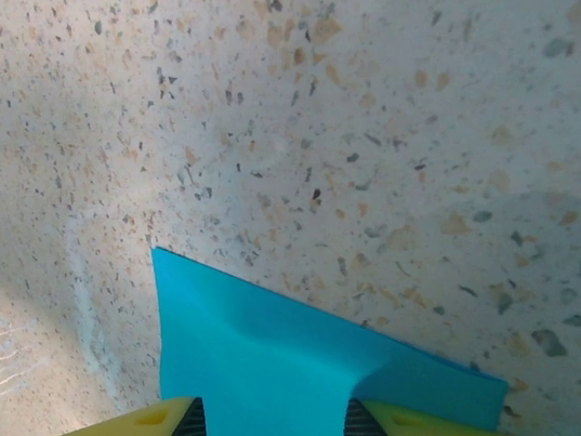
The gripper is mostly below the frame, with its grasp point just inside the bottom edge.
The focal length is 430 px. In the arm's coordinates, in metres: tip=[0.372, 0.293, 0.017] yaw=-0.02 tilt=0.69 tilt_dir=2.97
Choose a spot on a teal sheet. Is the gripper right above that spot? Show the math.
Teal sheet: pixel (272, 364)
Spot straight below the gripper: (303, 396)
Offset right in the image: about -0.010 m
Offset up in the image: about 0.005 m
Image right, in the arm's axes = (cos(yaw), sin(yaw)) = (cos(-0.02), sin(-0.02)) = (1.000, -0.020)
Image up, in the arm's axes = (-sin(yaw), cos(yaw)) = (0.020, 1.000)
Move = offset right * image right + offset up * image up = -0.010 * (1.000, -0.020) + 0.005 * (0.020, 1.000) = (-0.010, 0.005) m
Target = tip + move = (0.372, 0.293) + (-0.010, 0.005) = (0.362, 0.298) m
Length of the move = sqrt((-0.010)^2 + 0.005^2) = 0.011 m
Lined up (within 0.02 m)? 0.011 < 0.02, so yes
